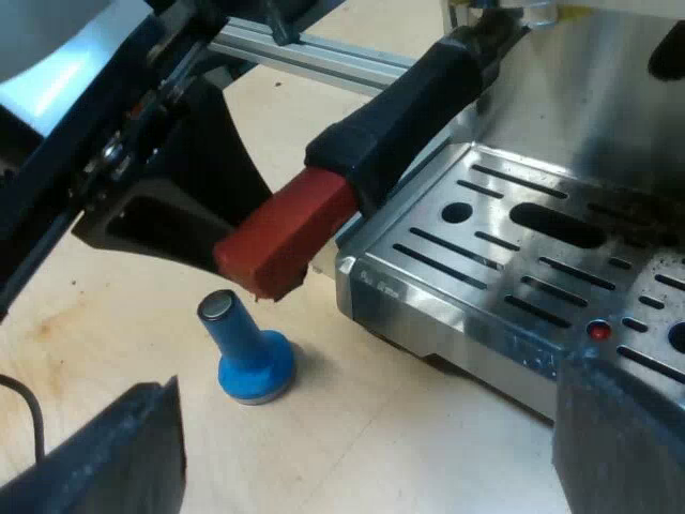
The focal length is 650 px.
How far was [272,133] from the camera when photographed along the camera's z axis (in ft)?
2.039

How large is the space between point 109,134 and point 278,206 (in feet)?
0.184

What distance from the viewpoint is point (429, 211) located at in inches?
15.82

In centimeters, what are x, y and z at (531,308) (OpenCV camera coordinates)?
(9.1, 2.1, 33.4)

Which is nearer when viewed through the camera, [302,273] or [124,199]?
[124,199]

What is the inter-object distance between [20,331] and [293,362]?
0.805 ft

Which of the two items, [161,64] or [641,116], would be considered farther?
[641,116]

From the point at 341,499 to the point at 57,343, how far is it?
0.269 meters

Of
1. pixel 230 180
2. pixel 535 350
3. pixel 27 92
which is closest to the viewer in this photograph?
pixel 27 92

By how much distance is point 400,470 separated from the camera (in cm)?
35.2

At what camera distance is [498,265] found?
0.358 metres

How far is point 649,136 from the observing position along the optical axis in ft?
1.119

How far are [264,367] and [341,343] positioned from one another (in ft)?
0.176

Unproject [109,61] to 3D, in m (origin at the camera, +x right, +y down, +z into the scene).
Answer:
(-0.068, -0.058, 0.184)

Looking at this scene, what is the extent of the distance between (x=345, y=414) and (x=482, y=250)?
12.5cm

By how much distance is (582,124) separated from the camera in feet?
1.204

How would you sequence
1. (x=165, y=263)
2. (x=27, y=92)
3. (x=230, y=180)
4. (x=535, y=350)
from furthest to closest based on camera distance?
(x=165, y=263) → (x=535, y=350) → (x=230, y=180) → (x=27, y=92)

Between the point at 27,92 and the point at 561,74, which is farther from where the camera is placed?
the point at 561,74

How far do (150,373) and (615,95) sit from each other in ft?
1.103

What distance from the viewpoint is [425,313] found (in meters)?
0.356

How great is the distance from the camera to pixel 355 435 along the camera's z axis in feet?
1.227

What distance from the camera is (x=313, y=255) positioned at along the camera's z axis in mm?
224

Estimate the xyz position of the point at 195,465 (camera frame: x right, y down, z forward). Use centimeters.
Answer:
(-9.3, 11.7, 38.9)
